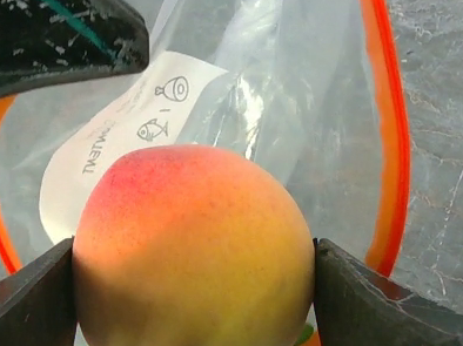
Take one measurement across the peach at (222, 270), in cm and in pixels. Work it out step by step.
Real size: about 6.6 cm
Opposite edges: (75, 280), (312, 265)
Apparent size = sqrt((312 - 75)^2 + (280 - 265)^2) = 237 px
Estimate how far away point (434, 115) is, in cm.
29.3
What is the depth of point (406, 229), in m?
0.275
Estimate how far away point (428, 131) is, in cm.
29.0
